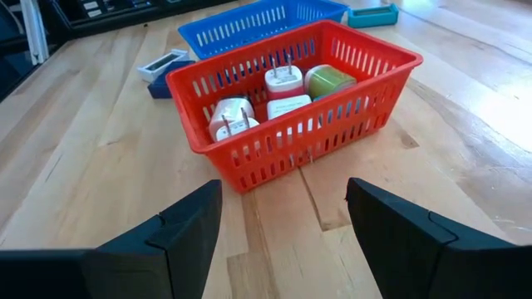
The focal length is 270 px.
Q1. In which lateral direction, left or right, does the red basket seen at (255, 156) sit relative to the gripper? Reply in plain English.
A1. To center on the red basket seen at (255, 156), the arm must translate left.

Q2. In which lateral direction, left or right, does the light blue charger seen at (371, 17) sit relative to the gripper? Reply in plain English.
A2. To center on the light blue charger seen at (371, 17), the arm must translate right.

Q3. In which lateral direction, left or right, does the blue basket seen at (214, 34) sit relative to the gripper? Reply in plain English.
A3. To center on the blue basket seen at (214, 34), the arm must translate left.

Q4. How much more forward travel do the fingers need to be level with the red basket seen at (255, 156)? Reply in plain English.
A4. The approach-axis offset between the TCP and the red basket seen at (255, 156) is 5 centimeters.

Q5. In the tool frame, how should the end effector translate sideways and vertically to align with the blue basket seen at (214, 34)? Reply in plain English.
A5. The sideways and vertical offset from the gripper's axis to the blue basket seen at (214, 34) is 7 centimeters left and 7 centimeters up.

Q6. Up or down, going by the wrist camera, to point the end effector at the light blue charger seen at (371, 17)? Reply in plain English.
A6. Per the wrist feed, pointing the jaws at the light blue charger seen at (371, 17) needs a move up.

